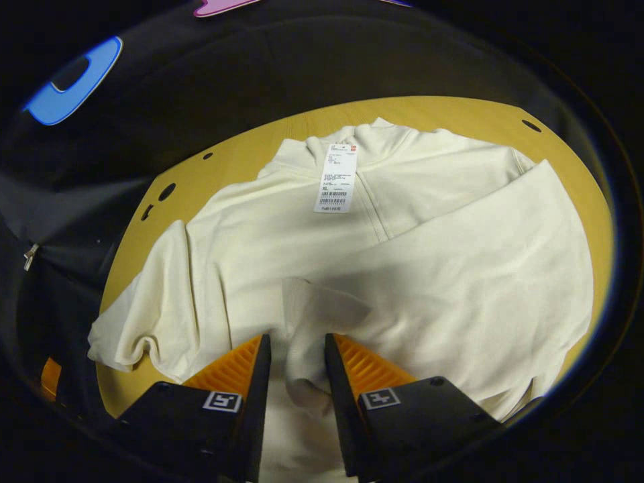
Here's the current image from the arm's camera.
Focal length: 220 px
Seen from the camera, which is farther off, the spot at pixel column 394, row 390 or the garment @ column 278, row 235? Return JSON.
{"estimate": "garment @ column 278, row 235"}

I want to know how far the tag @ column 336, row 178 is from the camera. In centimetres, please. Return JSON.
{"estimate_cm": 23.1}

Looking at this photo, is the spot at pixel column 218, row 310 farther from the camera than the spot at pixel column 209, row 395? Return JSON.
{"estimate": true}

